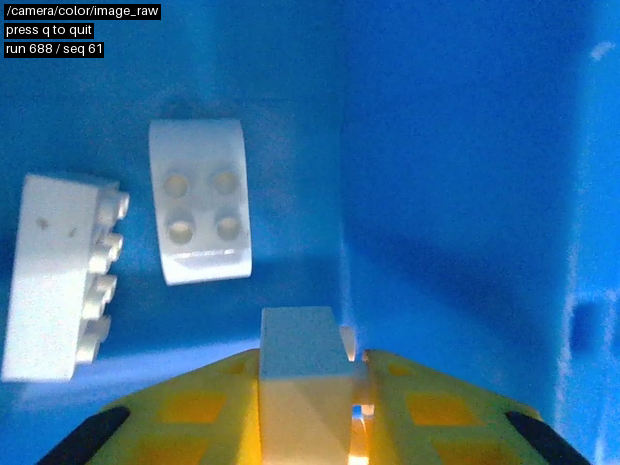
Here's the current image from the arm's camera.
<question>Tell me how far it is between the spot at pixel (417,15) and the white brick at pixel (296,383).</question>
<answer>approx. 100 millimeters</answer>
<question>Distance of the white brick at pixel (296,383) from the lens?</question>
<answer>approx. 73 millimeters</answer>
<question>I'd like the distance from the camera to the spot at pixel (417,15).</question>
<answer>approx. 104 millimeters</answer>
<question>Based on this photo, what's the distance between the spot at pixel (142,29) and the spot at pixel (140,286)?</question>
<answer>approx. 96 millimeters</answer>
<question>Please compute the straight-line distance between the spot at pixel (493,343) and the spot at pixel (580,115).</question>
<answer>approx. 49 millimeters</answer>
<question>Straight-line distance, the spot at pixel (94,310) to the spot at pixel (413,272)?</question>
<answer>approx. 102 millimeters</answer>
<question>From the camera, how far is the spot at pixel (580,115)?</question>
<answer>approx. 61 millimeters</answer>
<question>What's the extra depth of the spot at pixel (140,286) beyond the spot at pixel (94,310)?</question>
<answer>approx. 30 millimeters</answer>
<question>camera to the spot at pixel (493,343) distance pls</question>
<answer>approx. 83 millimeters</answer>
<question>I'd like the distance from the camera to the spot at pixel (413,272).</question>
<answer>approx. 115 millimeters</answer>
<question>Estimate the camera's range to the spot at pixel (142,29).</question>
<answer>approx. 134 millimeters</answer>
